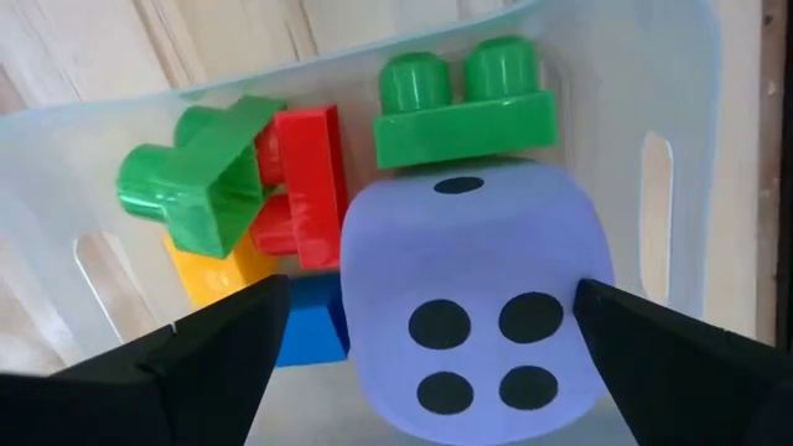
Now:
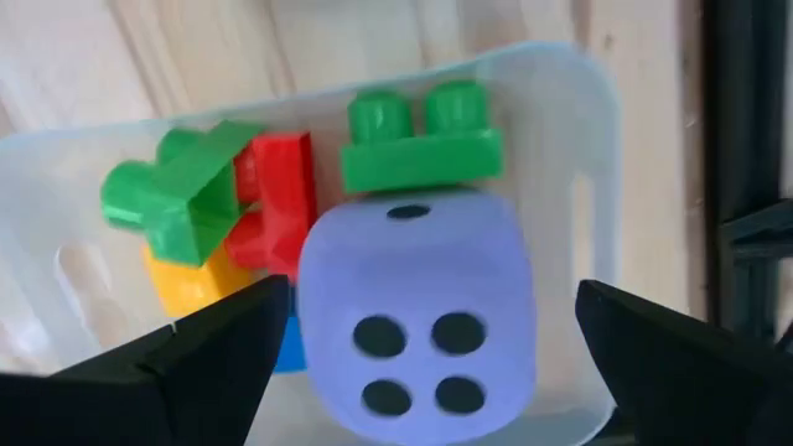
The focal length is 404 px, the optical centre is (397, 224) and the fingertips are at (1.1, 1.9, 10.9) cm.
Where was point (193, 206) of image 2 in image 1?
[214, 191]
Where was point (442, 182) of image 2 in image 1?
[490, 153]
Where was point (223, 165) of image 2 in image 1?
[244, 145]
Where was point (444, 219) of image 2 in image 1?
[500, 192]
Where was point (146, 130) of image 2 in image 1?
[163, 109]
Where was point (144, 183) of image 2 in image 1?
[161, 168]
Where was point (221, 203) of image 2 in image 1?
[244, 187]
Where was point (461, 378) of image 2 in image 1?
[531, 369]
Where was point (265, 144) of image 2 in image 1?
[288, 120]
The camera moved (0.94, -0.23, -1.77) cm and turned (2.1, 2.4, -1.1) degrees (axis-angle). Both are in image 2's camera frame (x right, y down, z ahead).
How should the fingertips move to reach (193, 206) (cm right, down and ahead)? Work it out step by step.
In image 1: (214, 191)
Lens distortion: small
Corrected for the turn = (214, 191) rotated by (-2.1, -2.4, 1.1) degrees = (194, 202)
Shift in y = 202 - 206 = -4 px, too small to triangulate
Estimated depth ≈ 14.2 cm
Right of the camera = (x - centre x) * depth / focal length = (193 - 397) * 14.2 / 404 = -7.2 cm
Down from the camera = (y - centre y) * depth / focal length = (206 - 224) * 14.2 / 404 = -0.6 cm
Offset = (right, down, depth) - fingertips = (-7.2, -0.6, 14.2) - (1.1, 1.9, 10.9) = (-8.3, -2.5, 3.3) cm
Between the fingers? no
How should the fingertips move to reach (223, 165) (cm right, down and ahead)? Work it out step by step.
In image 1: (244, 145)
Lens distortion: small
Corrected for the turn = (244, 145) rotated by (-2.1, -2.4, 1.1) degrees = (227, 156)
Shift in y = 156 - 165 = -9 px, too small to triangulate
Estimated depth ≈ 15.4 cm
Right of the camera = (x - centre x) * depth / focal length = (223 - 397) * 15.4 / 404 = -6.6 cm
Down from the camera = (y - centre y) * depth / focal length = (165 - 224) * 15.4 / 404 = -2.2 cm
Offset = (right, down, depth) - fingertips = (-6.6, -2.2, 15.4) - (1.1, 1.9, 10.9) = (-7.7, -4.1, 4.5) cm
Between the fingers? no
